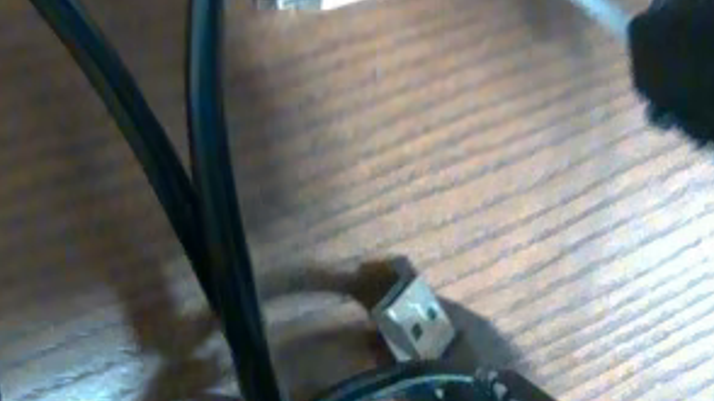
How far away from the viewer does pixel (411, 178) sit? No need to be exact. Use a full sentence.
Looking through the camera, pixel (411, 178) is about 0.14 metres away.

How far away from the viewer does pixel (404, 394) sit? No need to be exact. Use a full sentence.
Looking through the camera, pixel (404, 394) is about 0.14 metres away.

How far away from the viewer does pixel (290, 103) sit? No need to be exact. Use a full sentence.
Looking through the camera, pixel (290, 103) is about 0.13 metres away.

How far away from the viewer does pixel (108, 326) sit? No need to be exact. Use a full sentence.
Looking through the camera, pixel (108, 326) is about 0.11 metres away.

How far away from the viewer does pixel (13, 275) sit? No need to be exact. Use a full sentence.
Looking through the camera, pixel (13, 275) is about 0.11 metres away.

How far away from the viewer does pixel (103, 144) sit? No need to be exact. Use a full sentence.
Looking through the camera, pixel (103, 144) is about 0.11 metres away.

